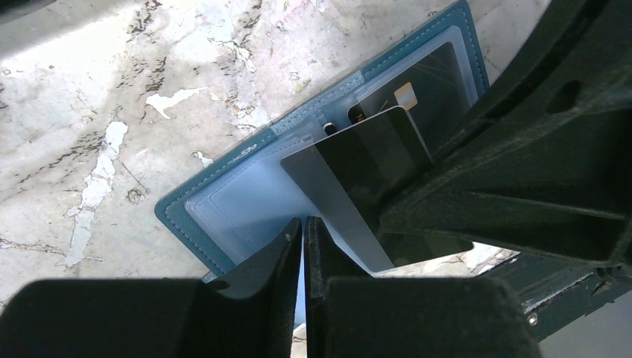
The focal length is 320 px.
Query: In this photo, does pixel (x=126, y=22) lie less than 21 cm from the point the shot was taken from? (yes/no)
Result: yes
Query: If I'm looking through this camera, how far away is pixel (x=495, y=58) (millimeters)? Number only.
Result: 158
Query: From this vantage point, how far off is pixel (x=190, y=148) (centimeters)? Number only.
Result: 12.6
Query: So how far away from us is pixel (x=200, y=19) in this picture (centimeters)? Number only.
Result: 11.0
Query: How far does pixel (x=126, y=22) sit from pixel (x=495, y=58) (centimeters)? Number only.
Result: 15.9
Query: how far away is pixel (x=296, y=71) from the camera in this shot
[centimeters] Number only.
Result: 12.8
